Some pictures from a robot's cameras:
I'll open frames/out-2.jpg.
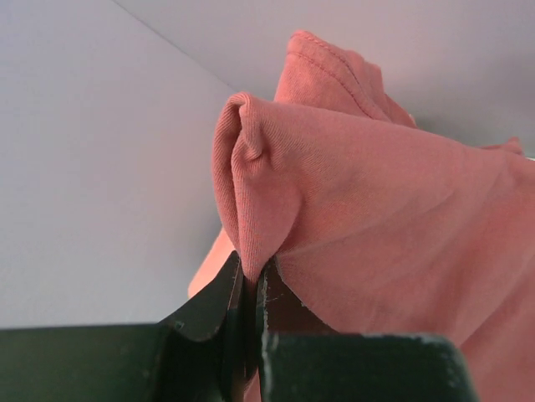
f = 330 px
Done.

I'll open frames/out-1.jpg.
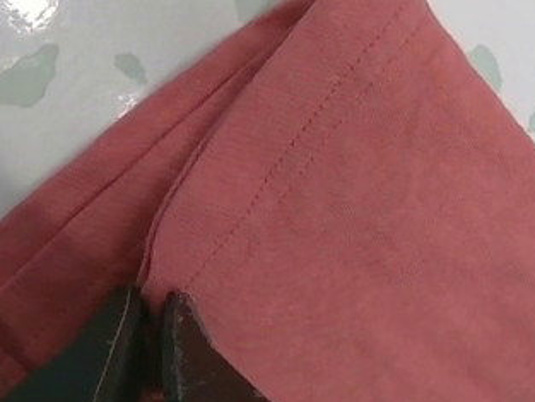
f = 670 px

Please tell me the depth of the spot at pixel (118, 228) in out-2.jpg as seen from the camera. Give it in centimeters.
40.9 centimeters
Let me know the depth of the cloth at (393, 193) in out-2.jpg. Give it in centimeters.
13.8 centimeters
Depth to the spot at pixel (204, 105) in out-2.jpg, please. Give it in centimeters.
43.5 centimeters
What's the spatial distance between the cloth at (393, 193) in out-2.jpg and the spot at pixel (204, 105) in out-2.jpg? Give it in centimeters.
35.3 centimeters
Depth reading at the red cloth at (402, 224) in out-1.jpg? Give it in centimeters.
17.1 centimeters
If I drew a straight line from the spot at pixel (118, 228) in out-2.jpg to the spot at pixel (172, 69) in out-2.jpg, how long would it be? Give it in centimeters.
20.9 centimeters
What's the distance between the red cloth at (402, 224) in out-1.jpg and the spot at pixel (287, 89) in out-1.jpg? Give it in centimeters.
4.5 centimeters
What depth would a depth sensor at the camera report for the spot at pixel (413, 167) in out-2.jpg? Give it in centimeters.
14.2 centimeters
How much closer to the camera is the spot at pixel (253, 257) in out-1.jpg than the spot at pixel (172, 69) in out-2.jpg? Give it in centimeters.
24.3 centimeters
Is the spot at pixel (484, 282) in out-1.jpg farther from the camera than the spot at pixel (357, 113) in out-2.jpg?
Yes
